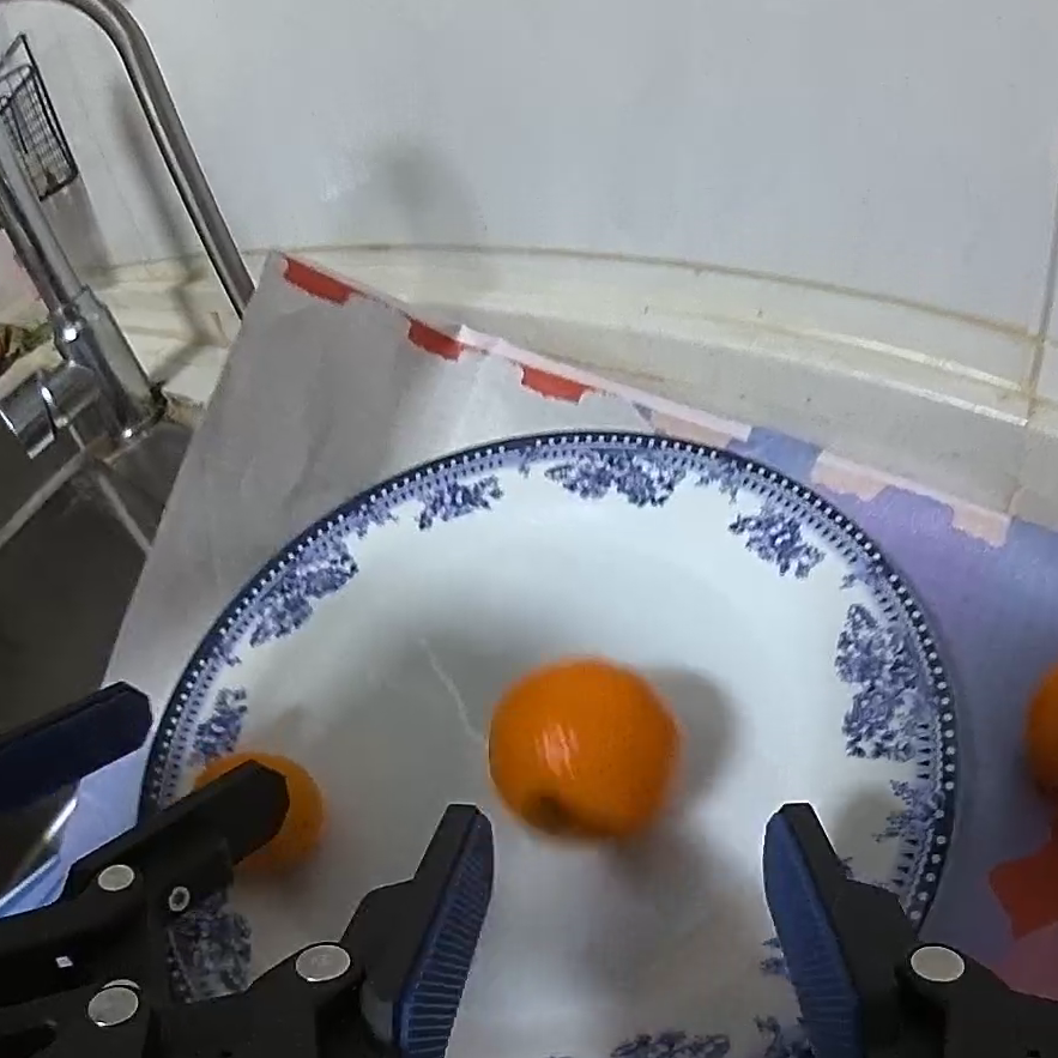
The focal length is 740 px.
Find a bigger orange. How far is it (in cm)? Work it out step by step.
Pixel: (580, 732)
Opposite edges: (489, 748), (677, 748)
Span in the image = 677 - 489 = 188 px
True span: about 4.1 cm
Depth = focal length * true span / span in the image = 740 * 4.1 / 188 = 16.1 cm
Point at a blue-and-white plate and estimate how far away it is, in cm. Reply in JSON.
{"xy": [627, 1019], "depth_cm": 13.4}
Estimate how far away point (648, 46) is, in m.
0.162
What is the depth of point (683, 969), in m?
0.140
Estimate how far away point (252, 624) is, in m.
0.218
